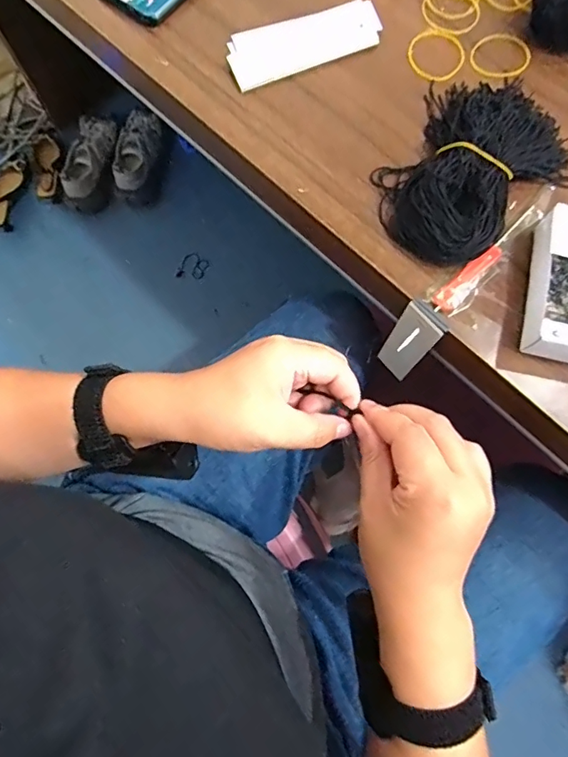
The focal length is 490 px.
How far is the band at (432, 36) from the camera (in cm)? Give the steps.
Edge pixels: (406, 55), (465, 55)
Physical size ≈ 5.0 cm
Size in the image = 465 − 406 = 59 px
Depth = focal length × physical size / size in the image = 490 × 5.0 / 59 = 41.5 cm
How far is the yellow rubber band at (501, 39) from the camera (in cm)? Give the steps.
Edge pixels: (469, 56), (531, 56)
Physical size ≈ 5.3 cm
Size in the image = 531 − 469 = 62 px
Depth = focal length × physical size / size in the image = 490 × 5.3 / 62 = 41.9 cm
